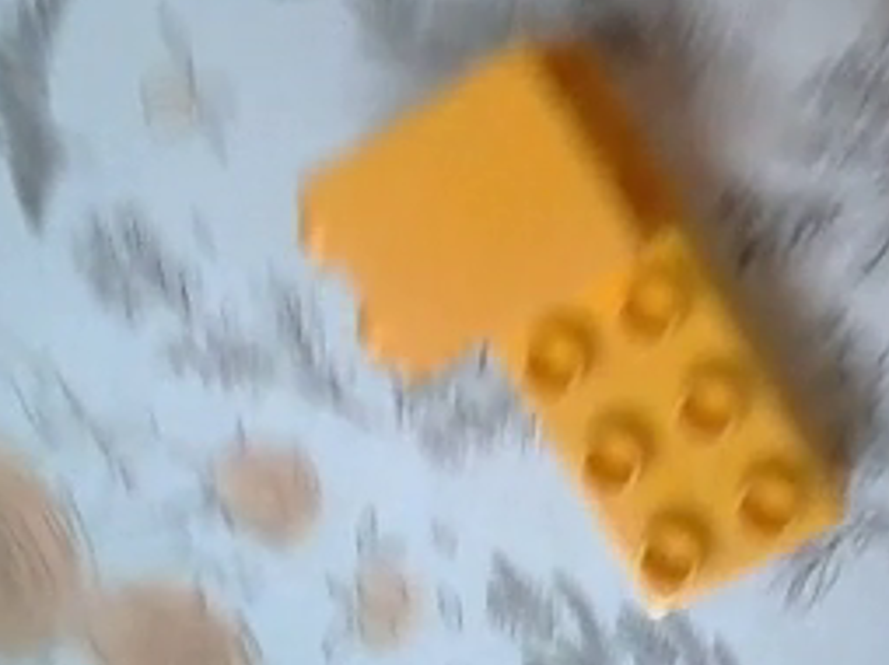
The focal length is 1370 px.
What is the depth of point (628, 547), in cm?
19.6
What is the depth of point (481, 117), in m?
0.179
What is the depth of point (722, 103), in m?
0.204
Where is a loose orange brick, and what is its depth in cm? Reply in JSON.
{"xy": [575, 309], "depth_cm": 18.3}
